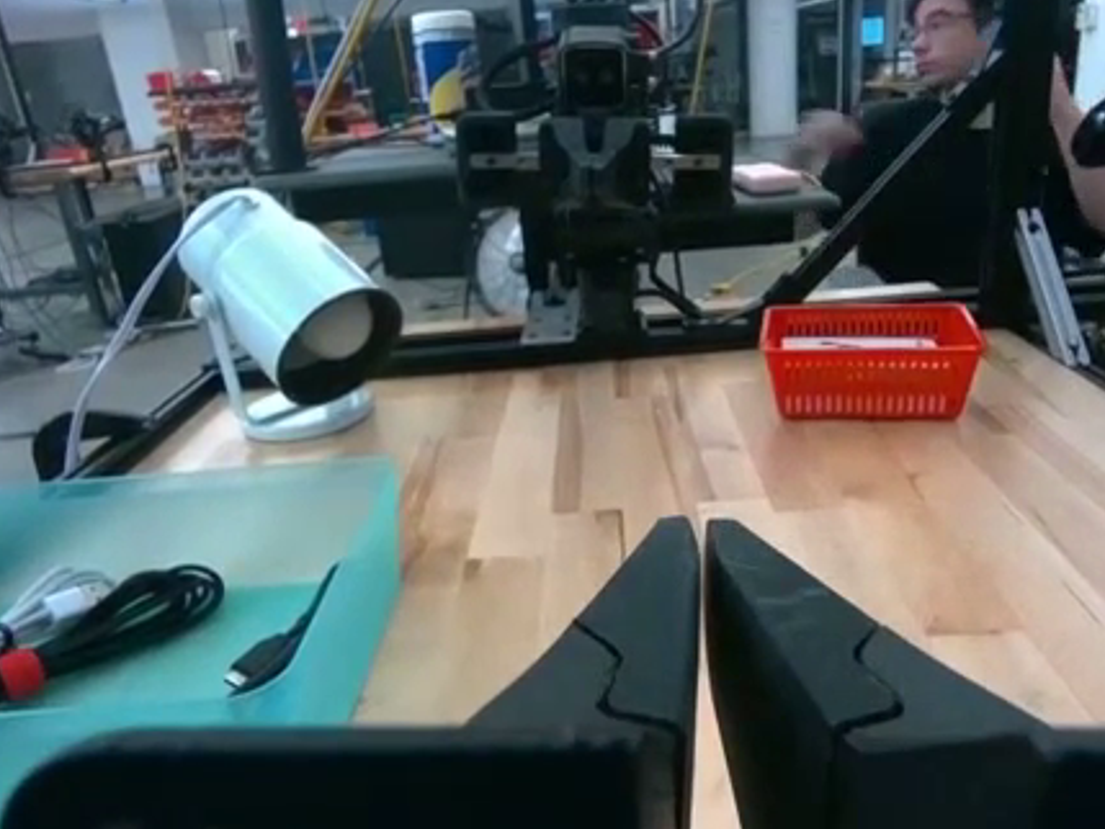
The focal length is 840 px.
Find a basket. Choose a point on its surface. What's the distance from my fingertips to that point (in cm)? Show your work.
Where the fingertips would meet: at (700, 558), depth ≈ 11.0 cm
Basket: at (900, 379), depth ≈ 66.4 cm
Forward = object depth - fingertip depth = 66.4 - 11.0 = 55.4 cm
Right of the fingertips ≈ 21.1 cm
Down from the fingertips ≈ -4.5 cm
Distance = √(forward² + right² + down²) = √(55.4² + 21.1² + (-4.5)²) = 59.5 cm
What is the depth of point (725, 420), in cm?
70.9
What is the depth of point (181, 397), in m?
0.769
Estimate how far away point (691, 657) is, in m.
0.069
